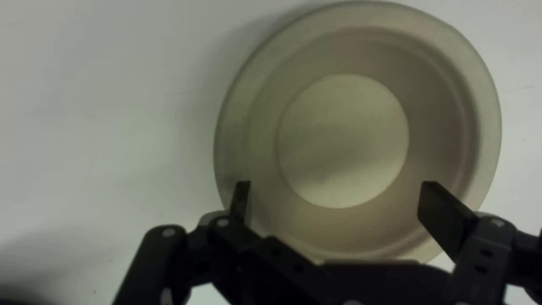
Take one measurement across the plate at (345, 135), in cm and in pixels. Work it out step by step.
Actual size ~ 15.7 cm
Edges: (216, 131), (501, 132)
Size in pixels = sqrt((501 - 216)**2 + (132 - 131)**2) = 285 px
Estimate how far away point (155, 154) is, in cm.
19.7
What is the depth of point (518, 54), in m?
0.20
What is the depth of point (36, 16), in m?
0.17
